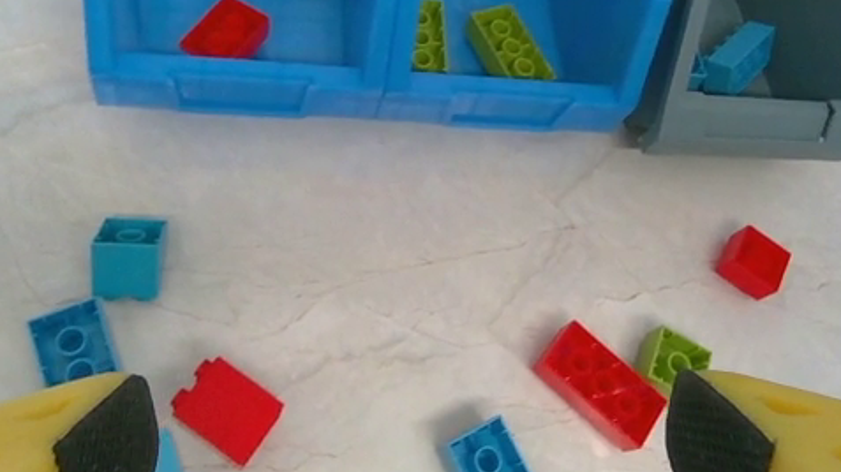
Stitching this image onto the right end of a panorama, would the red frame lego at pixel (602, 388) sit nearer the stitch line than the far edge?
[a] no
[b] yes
[a] no
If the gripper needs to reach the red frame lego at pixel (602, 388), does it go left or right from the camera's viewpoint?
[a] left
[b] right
[b] right
